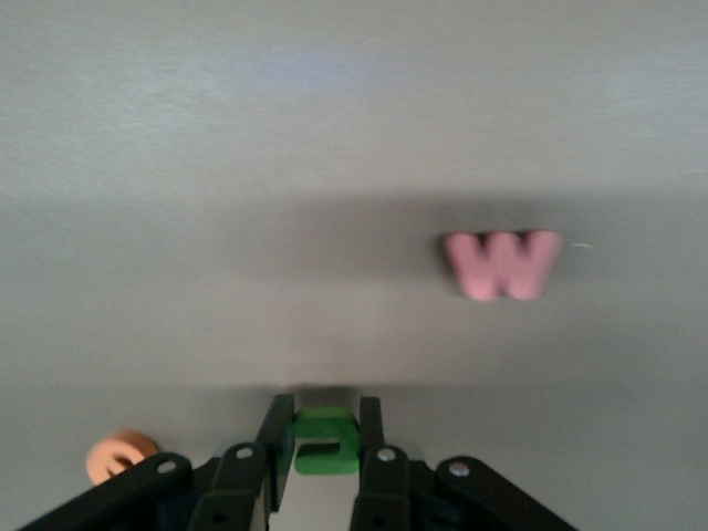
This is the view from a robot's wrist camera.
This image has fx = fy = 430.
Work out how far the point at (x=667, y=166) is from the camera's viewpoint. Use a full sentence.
The z-distance from the camera to the point at (x=667, y=166) is 14.8 cm.
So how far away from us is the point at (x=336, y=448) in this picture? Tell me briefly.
The point at (x=336, y=448) sits 15.1 cm from the camera.
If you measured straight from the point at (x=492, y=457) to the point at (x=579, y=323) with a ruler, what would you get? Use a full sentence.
From the point at (x=492, y=457) to the point at (x=579, y=323) it is 6.5 cm.
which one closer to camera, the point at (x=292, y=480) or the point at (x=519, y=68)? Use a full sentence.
In the comparison between the point at (x=292, y=480) and the point at (x=519, y=68), the closer to the camera is the point at (x=519, y=68).
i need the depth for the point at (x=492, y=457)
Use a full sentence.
From the viewpoint of this photo, the point at (x=492, y=457) is 17.4 cm away.
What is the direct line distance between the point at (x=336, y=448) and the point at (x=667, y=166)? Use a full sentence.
Between the point at (x=336, y=448) and the point at (x=667, y=166), the distance is 15.2 cm.
